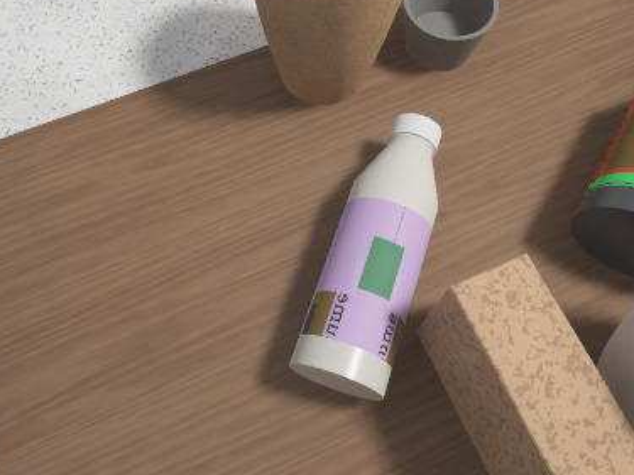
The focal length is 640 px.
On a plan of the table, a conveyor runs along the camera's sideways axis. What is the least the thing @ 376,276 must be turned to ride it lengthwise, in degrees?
Approx. 71 deg.

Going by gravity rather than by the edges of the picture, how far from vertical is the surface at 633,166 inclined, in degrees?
Approx. 47 deg.

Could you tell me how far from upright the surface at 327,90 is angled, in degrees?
Approx. 11 deg.

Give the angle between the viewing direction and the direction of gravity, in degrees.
Approx. 21 deg.

